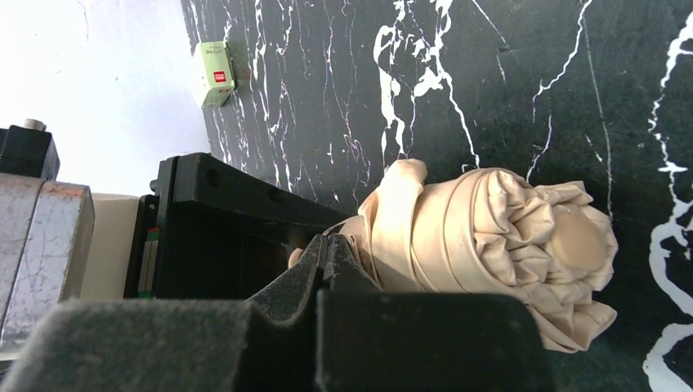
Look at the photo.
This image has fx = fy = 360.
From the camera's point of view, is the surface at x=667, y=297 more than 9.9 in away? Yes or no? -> no
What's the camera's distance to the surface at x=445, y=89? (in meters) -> 0.156 m
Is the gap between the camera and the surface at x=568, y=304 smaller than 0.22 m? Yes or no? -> yes
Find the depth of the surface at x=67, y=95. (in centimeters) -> 60.4 cm
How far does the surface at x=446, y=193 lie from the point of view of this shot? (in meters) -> 0.110 m
